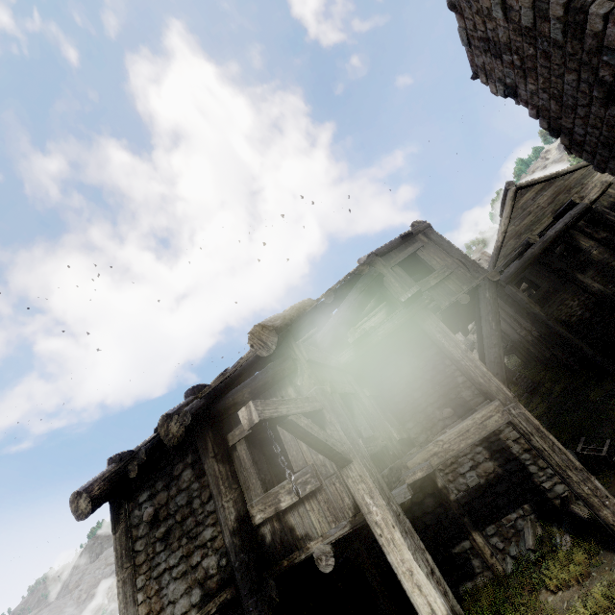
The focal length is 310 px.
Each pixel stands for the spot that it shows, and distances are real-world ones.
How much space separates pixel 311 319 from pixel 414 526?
6.54 metres

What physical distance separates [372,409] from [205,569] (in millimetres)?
4279

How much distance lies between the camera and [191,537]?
211 inches

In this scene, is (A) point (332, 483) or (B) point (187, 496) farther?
(B) point (187, 496)

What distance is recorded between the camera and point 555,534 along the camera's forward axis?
21.0 feet

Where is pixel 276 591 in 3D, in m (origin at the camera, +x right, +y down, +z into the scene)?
(-0.44, 4.01, 4.34)

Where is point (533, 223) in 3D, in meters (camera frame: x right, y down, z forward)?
(11.68, -4.34, 15.88)

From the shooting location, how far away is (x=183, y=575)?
5.20 metres

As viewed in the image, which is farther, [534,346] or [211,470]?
[534,346]

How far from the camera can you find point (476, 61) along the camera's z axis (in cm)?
1041

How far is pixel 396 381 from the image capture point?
30.0ft

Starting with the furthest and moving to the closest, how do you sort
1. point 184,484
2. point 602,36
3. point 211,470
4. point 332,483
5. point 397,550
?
point 602,36, point 184,484, point 211,470, point 332,483, point 397,550

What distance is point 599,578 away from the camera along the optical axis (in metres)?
4.91

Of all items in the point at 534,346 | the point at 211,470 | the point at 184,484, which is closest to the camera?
the point at 211,470

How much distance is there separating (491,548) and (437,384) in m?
3.78

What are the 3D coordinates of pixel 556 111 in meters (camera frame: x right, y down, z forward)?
(7.63, -5.98, 9.41)

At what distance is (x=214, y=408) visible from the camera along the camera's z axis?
599 cm

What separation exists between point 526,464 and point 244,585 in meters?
6.72

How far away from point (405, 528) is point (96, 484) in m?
5.96

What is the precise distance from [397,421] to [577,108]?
33.1 feet

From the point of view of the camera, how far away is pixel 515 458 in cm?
742

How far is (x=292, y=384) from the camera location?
18.1 ft

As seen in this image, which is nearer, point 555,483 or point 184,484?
point 184,484
